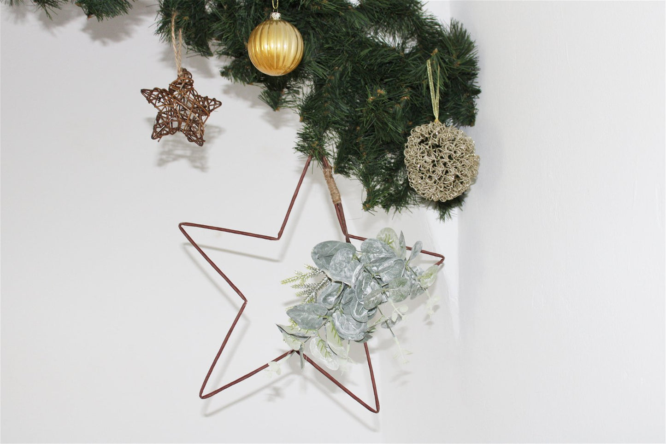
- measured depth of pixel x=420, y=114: 95.6 cm.
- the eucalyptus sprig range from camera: 85.4 cm.
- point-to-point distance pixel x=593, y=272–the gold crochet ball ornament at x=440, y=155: 21.3 cm.
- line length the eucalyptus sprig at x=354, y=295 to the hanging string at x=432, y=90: 24.3 cm.
